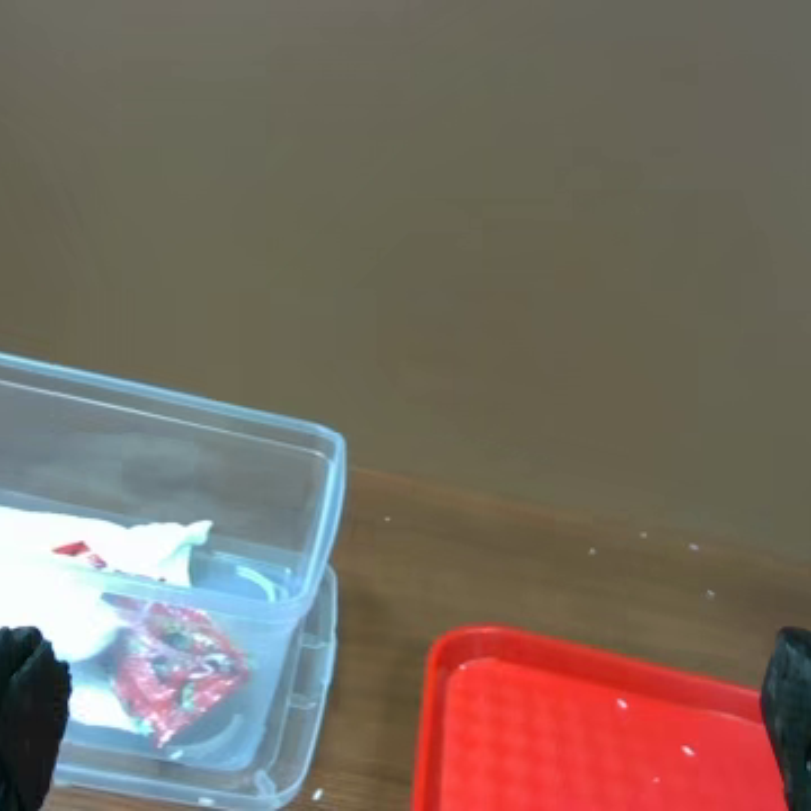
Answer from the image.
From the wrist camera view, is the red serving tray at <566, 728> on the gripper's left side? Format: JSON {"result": false}
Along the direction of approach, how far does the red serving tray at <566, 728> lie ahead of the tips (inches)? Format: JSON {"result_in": 8.2}
